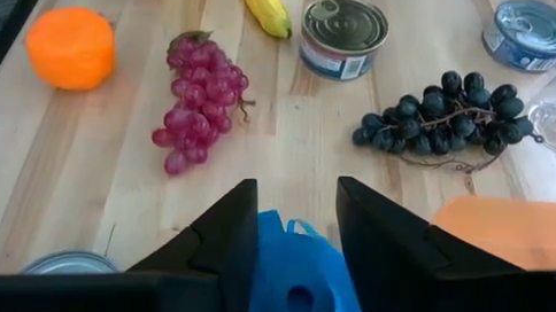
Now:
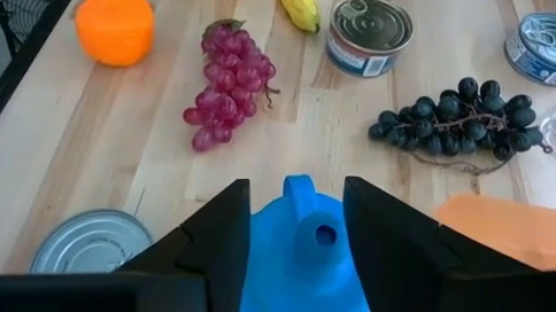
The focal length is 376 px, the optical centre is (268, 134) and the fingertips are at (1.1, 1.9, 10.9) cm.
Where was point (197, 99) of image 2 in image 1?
[165, 119]
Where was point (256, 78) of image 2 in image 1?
[228, 91]
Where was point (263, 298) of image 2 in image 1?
out of view
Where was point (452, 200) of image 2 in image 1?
[447, 202]
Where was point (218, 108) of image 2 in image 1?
[190, 127]
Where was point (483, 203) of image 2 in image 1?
[480, 203]
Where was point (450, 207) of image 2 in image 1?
[448, 209]
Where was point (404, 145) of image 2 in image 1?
[392, 148]
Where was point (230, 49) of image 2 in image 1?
[197, 62]
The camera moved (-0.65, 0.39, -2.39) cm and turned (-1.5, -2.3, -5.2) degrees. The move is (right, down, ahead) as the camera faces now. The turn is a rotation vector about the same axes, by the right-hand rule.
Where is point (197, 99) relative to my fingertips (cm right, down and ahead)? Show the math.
Same point in image 1: (165, 119)
Lens distortion: small
With the camera's turn undone = (165, 119) rotated by (1.5, 2.3, 5.2) degrees = (183, 101)
Disparity in x = 183 - 197 = -14 px
Pixels from centre = 183 - 268 = -85 px
Depth = (focal length * move right - pixels from centre * move ahead) / disparity = (376 * (-0.65) - (-85) * (-2.39)) / (-14) = (-244.4 - 203.15) / (-14) = -447.55 / (-14) = 32.0 cm
Right of the camera = (x - centre x) * depth / focal length = (197 - 268) * 32.0 / 376 = -6.0 cm
Down from the camera = (y - centre y) * depth / focal length = (99 - 134) * 32.0 / 376 = -3.0 cm
From the fingertips = (right, down, depth) - fingertips = (-6.0, -3.0, 32.0) - (1.1, 1.9, 10.9) = (-7.1, -4.9, 21.1) cm
If I closed now, would that point be between the fingertips? no
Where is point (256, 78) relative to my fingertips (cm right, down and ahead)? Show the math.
Same point in image 1: (228, 91)
Lens distortion: small
With the camera's turn undone = (228, 91) rotated by (1.5, 2.3, 5.2) degrees = (248, 78)
Disparity in x = 248 - 256 = -8 px, too small to triangulate
Depth by eye ~ 33.2 cm
Right of the camera = (x - centre x) * depth / focal length = (256 - 268) * 33.2 / 376 = -1.1 cm
Down from the camera = (y - centre y) * depth / focal length = (78 - 134) * 33.2 / 376 = -4.9 cm
From the fingertips = (right, down, depth) - fingertips = (-1.1, -4.9, 33.2) - (1.1, 1.9, 10.9) = (-2.2, -6.8, 22.3) cm
If I closed now, would that point be between the fingertips? no
